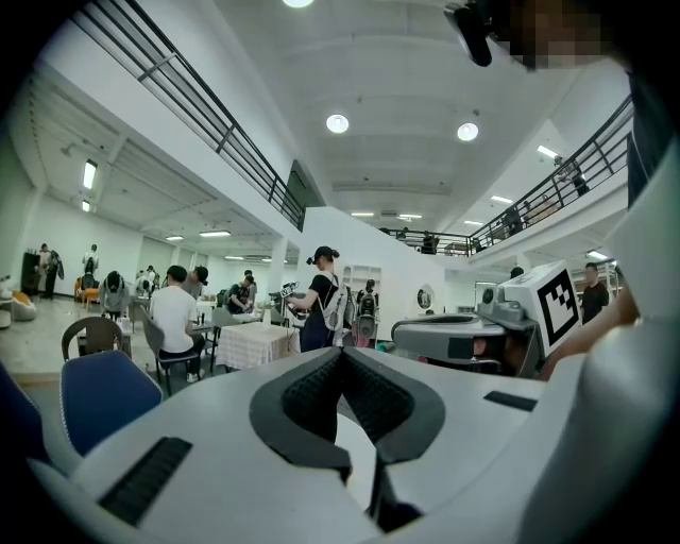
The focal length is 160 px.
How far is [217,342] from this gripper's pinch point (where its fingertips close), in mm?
2316

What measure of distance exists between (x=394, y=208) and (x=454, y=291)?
17.201ft

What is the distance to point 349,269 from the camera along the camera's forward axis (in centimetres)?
429.9

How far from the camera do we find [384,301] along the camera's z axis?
13.012 ft

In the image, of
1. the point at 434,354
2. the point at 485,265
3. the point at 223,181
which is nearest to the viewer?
the point at 434,354

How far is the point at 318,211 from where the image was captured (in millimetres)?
4915

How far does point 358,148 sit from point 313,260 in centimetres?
533.3

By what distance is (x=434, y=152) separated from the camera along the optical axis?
442.8cm

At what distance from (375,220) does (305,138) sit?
19.428ft

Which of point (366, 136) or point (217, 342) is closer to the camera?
point (217, 342)

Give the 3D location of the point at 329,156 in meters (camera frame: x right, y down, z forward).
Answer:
(-0.455, -4.286, 5.303)

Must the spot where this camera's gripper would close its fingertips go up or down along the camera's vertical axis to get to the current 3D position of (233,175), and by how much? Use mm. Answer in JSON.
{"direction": "up", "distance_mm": 1592}

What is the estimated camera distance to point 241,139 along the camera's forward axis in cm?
225.7

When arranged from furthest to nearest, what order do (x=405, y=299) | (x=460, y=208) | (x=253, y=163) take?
(x=460, y=208)
(x=405, y=299)
(x=253, y=163)

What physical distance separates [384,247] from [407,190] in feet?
14.261

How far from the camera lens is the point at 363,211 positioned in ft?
29.079

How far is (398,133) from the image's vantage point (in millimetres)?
3992

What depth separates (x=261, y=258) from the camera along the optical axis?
6.608 metres

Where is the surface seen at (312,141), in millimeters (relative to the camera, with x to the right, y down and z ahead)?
(-978, -4329, 4512)

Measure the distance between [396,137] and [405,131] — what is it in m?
0.357

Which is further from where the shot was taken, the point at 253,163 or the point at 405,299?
the point at 405,299

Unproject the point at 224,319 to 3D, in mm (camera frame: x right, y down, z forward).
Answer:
(-1576, 662, 1830)

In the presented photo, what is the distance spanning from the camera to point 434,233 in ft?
19.892

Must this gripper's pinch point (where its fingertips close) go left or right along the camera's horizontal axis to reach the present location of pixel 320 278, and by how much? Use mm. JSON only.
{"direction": "left", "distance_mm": 208}

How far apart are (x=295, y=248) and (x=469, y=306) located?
7.721 metres

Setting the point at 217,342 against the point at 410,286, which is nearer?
the point at 217,342

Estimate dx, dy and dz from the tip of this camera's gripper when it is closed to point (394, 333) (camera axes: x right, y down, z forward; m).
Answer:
(0.045, 0.010, 0.040)
